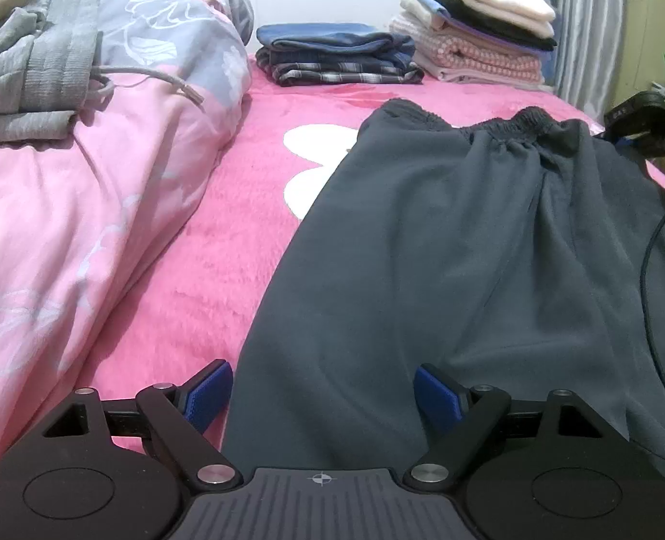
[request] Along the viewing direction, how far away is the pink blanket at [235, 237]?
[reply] Roughly 21.8 cm.
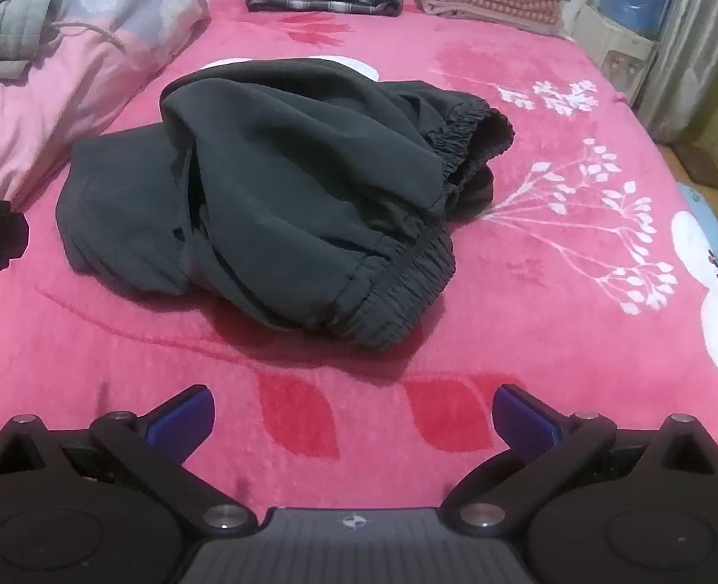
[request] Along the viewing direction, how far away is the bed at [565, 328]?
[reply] Roughly 28.1 cm.
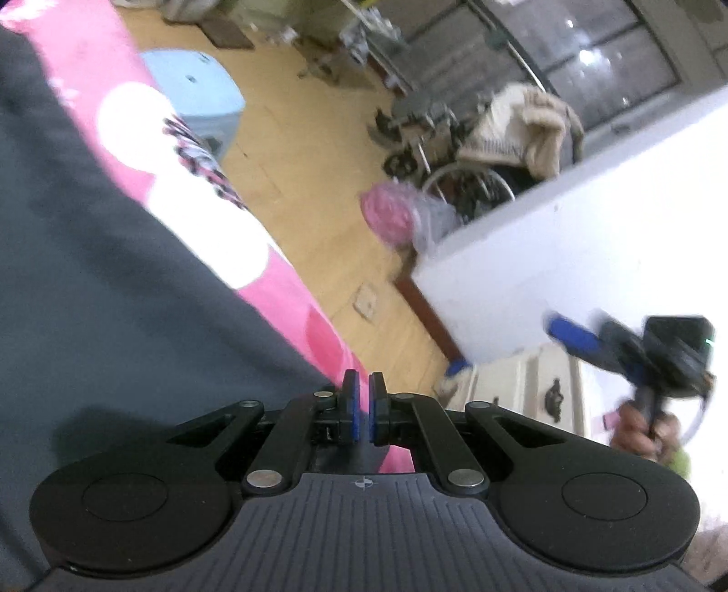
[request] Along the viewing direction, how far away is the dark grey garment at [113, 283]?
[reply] Roughly 12.9 cm.
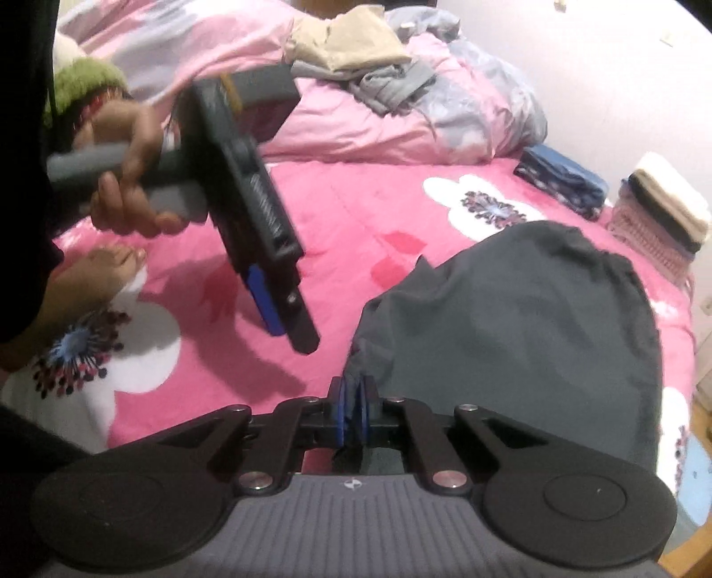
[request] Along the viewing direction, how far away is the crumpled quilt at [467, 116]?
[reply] Roughly 59.4 cm.
